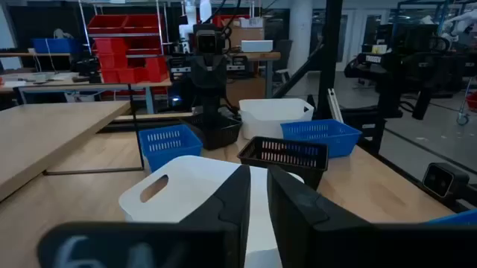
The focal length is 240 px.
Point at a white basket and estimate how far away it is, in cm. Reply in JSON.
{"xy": [264, 112], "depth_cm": 74.7}
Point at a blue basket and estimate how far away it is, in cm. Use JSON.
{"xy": [343, 137], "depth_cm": 51.7}
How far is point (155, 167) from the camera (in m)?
0.48
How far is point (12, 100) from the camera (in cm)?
287.9
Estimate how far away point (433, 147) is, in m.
2.62
